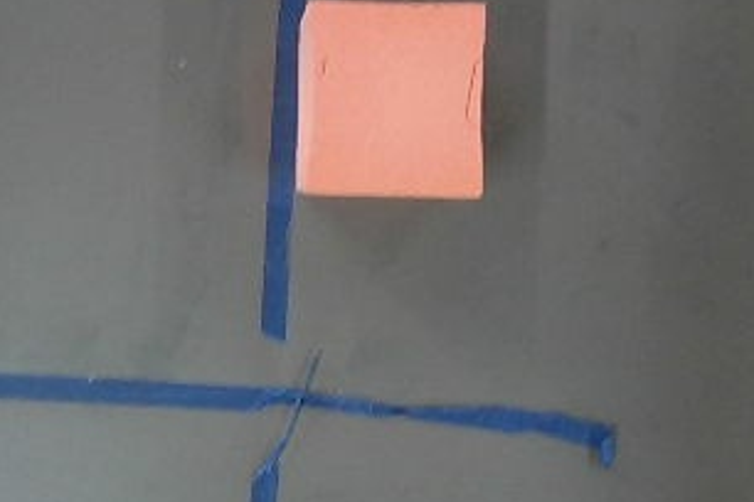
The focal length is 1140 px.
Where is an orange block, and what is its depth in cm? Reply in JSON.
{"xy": [390, 70], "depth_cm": 37.3}
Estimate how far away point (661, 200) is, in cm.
43.8
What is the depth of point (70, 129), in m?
0.434
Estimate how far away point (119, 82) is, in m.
0.433
